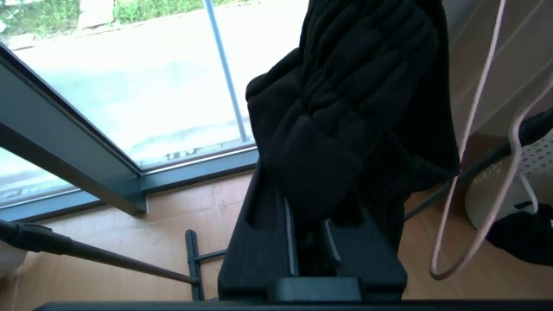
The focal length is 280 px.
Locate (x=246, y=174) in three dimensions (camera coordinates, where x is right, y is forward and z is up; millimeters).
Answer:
(-111, 1220, -87)

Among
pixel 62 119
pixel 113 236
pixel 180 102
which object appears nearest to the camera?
pixel 62 119

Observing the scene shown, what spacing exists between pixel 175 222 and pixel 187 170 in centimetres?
21.2

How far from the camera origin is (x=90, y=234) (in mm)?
1116

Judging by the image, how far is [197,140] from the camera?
3.711 ft

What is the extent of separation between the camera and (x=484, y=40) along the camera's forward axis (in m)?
0.600

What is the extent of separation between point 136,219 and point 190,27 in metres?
0.803

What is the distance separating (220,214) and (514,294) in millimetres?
1121

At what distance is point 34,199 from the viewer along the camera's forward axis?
3.647 feet

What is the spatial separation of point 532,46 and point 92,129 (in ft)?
3.843

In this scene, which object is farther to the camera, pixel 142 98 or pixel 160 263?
pixel 160 263

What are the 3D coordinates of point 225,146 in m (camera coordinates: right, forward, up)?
(-0.196, 1.190, 0.035)

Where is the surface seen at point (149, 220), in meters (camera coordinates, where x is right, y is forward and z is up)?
(-0.494, 1.137, -0.267)

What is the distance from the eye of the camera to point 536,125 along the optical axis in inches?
15.69

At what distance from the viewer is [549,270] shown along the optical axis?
1039 mm

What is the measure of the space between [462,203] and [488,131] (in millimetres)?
331

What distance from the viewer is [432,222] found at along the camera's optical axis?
112.6 centimetres

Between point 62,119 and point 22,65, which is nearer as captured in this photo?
point 22,65

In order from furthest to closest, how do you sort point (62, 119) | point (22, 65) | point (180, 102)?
point (180, 102) > point (62, 119) > point (22, 65)

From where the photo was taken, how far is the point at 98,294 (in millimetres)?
1023

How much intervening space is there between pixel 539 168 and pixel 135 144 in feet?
5.046

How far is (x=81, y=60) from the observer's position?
2.285 feet
